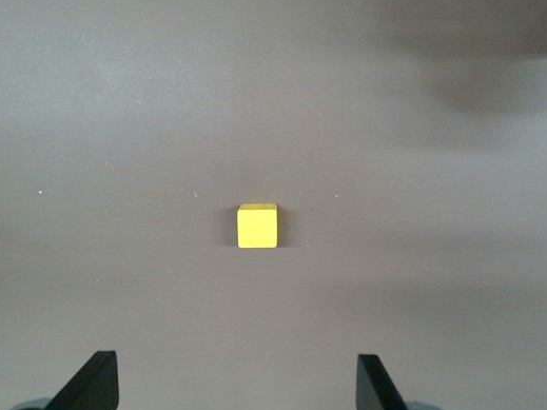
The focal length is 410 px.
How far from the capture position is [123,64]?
53.6 cm

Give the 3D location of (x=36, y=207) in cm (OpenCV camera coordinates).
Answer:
(-33.8, 0.3, 57.4)

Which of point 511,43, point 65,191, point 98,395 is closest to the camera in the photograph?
point 98,395

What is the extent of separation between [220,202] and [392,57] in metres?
0.294

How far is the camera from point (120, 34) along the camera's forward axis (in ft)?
1.737

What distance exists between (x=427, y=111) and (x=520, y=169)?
148mm

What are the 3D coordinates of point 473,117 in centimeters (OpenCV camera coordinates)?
(26.1, -11.4, 53.4)

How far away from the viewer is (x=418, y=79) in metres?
0.528

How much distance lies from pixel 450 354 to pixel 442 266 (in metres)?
0.139

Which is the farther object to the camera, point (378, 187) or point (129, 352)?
point (129, 352)

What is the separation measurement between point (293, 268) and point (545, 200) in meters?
0.353

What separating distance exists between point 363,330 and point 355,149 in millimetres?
262

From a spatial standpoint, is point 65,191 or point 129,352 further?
point 129,352

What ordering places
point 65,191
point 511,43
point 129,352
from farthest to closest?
point 129,352 → point 65,191 → point 511,43

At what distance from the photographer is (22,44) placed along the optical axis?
53.5 cm

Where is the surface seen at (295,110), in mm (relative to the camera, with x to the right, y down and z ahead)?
(29, -124, 540)

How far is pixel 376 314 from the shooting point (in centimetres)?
58.7

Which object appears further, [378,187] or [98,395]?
[378,187]

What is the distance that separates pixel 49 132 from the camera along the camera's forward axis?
55.5 cm

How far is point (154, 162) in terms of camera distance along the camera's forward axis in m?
0.558

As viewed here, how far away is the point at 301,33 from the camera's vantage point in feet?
1.715

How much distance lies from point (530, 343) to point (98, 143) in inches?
26.65

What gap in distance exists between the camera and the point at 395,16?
0.516 metres
